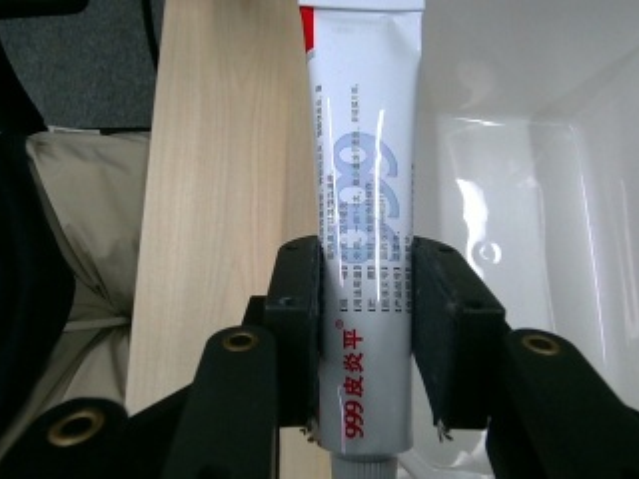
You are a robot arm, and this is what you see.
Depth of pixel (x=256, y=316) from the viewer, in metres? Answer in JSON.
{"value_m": 0.083}
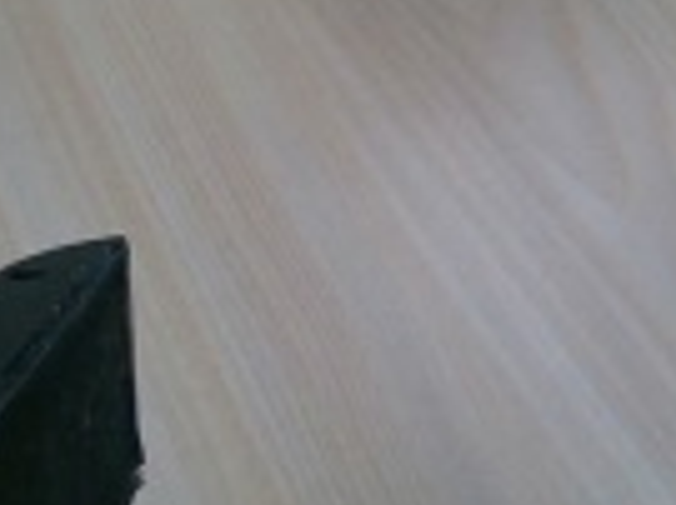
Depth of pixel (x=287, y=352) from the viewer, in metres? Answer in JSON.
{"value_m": 0.241}
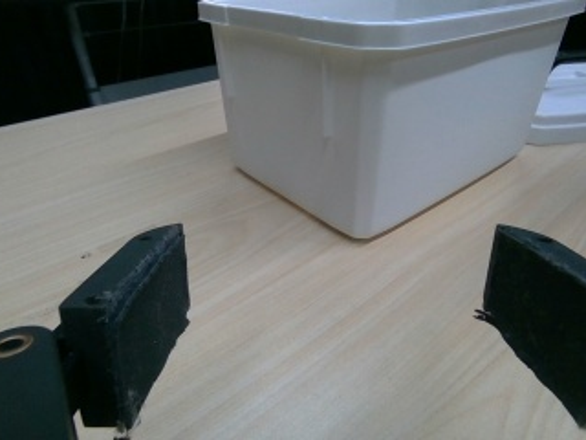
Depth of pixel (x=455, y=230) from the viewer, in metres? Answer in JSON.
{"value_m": 0.270}
